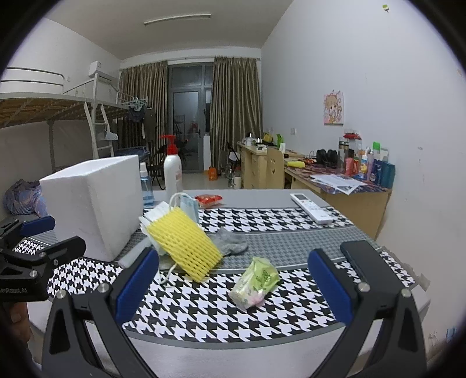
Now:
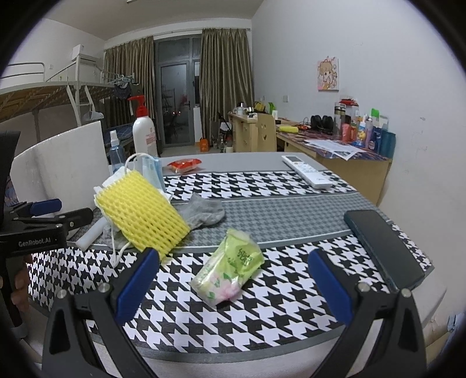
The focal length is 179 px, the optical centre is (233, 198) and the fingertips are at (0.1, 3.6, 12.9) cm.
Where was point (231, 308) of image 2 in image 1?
[257, 311]
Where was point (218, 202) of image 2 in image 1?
[242, 236]
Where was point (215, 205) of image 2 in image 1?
[240, 238]
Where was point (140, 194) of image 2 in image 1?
[184, 228]
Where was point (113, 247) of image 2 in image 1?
[158, 267]
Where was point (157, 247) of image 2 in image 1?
[199, 268]
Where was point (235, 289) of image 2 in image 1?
[261, 297]
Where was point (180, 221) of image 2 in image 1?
[215, 249]
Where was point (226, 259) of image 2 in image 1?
[254, 277]
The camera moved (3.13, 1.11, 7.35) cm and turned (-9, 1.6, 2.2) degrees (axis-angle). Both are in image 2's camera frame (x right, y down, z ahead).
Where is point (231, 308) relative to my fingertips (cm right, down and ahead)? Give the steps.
Match in image 1: (257, 311)
Lens distortion: too large to triangulate
Estimated depth: about 13.8 cm
Right of the camera: about -0.2 cm
Down from the camera: about 9.9 cm
From the fingertips = (right, down, depth) - fingertips = (-0.2, 9.9, 13.8) - (0.1, 3.6, 12.9) = (-0.3, 6.3, 0.9) cm
Would the fingertips close on that exact spot? no
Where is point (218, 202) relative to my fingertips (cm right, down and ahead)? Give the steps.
Match in image 1: (242, 236)
Lens distortion: small
Corrected for the turn = (242, 236) rotated by (9, -1.6, -2.2) degrees = (238, 207)
Shift in x = 238 - 218 = 20 px
Pixels from centre = 238 - 233 = 5 px
Depth = (focal length * move right - pixels from centre * move ahead) / shift = (179 * 3.13 - 5 * 7.35) / 20 = (560.27 - 36.75) / 20 = 523.52 / 20 = 26.2 cm
Right of the camera: about -2.3 cm
Down from the camera: about 0.7 cm
From the fingertips = (right, down, depth) - fingertips = (-2.3, 0.7, 26.2) - (0.1, 3.6, 12.9) = (-2.4, -2.9, 13.3) cm
Would the fingertips close on that exact spot? no
